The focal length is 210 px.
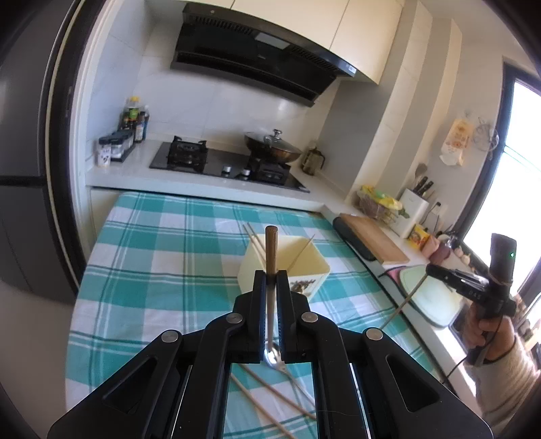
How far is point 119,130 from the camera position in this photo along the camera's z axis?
72.9 cm

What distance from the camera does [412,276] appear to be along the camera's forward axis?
62.4 centimetres

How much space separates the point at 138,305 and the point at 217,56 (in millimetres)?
1099

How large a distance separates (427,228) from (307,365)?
1.042m

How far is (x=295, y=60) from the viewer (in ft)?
2.792

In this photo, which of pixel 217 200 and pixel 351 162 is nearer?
pixel 217 200

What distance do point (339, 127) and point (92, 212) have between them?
1424mm

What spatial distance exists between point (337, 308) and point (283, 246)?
23.1cm

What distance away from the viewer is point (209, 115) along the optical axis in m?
1.077

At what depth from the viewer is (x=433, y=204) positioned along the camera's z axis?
2.991 ft

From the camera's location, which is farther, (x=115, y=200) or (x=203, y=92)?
(x=203, y=92)

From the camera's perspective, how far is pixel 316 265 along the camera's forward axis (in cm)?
46.5

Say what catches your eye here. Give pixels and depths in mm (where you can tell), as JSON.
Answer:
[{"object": "cream utensil box", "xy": [283, 264], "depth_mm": 491}, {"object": "teal-and-white checked cloth", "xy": [162, 257], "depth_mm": 460}, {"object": "metal spoon", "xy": [272, 356]}, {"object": "chopstick", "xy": [271, 250]}]

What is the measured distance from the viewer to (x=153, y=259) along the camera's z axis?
442 mm

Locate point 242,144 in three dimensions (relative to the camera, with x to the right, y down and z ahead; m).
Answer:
(-0.167, -0.505, 1.257)

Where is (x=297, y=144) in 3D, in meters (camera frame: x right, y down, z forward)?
(0.199, -0.551, 1.376)

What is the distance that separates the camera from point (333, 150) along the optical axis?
1251 millimetres

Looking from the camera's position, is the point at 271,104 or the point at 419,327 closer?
the point at 419,327
